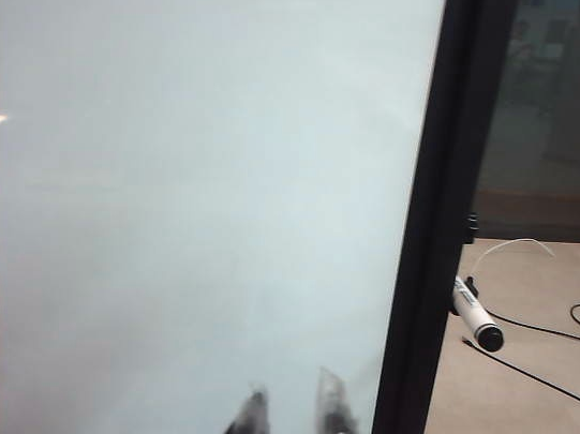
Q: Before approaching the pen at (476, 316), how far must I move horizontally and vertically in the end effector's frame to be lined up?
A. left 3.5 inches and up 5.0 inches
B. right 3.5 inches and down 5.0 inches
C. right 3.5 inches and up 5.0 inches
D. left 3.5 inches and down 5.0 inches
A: B. right 3.5 inches and down 5.0 inches
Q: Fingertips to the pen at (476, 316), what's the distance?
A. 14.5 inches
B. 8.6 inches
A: B. 8.6 inches
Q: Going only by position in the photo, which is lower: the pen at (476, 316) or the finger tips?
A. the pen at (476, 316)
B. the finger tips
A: B. the finger tips
